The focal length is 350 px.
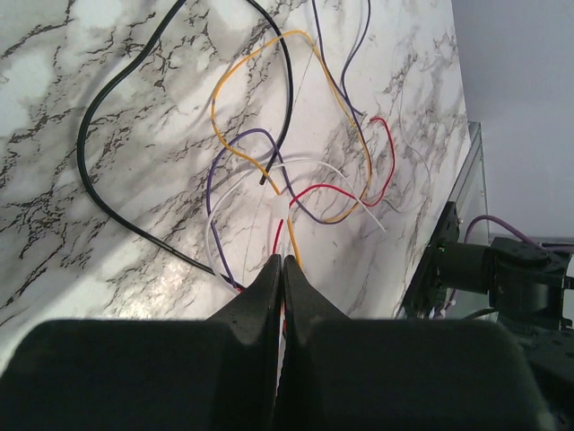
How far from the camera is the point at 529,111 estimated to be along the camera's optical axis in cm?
58.3

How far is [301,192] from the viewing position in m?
0.25

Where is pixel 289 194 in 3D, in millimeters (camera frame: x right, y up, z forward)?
(2, 15, 240)

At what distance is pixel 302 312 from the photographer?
0.277 feet

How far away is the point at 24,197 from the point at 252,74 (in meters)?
0.14

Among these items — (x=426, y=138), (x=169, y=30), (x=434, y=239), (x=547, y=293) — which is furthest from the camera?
(x=434, y=239)

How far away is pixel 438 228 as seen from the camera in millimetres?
473

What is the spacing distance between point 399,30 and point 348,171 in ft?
0.57

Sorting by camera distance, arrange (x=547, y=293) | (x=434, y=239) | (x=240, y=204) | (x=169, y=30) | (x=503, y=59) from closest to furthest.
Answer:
(x=169, y=30) → (x=240, y=204) → (x=547, y=293) → (x=434, y=239) → (x=503, y=59)

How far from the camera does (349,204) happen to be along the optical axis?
300 millimetres

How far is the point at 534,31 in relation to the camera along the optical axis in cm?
51.1

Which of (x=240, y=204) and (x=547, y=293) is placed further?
(x=547, y=293)

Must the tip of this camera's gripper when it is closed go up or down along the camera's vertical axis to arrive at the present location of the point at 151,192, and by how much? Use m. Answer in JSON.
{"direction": "up", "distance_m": 0.029}

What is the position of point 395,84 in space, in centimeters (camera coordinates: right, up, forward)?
(11.1, 13.4, 35.5)

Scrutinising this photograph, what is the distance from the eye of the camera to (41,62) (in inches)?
5.04

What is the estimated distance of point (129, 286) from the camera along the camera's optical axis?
0.16 m

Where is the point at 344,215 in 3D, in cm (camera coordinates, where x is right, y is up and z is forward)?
(4.9, 0.1, 29.5)

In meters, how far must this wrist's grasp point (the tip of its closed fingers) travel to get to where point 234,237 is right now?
0.06

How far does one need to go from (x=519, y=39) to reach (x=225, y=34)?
1.764 ft

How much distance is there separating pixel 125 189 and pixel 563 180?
742mm

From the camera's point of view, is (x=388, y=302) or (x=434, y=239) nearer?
(x=388, y=302)

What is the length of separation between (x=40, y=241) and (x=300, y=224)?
158mm

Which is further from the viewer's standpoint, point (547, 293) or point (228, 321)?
point (547, 293)

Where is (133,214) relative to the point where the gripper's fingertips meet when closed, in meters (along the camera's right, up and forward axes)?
(-0.063, 0.019, 0.008)

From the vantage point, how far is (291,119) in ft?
0.78

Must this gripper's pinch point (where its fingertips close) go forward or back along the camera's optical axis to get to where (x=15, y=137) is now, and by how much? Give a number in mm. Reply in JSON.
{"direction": "back", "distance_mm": 26}

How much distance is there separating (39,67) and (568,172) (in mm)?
763
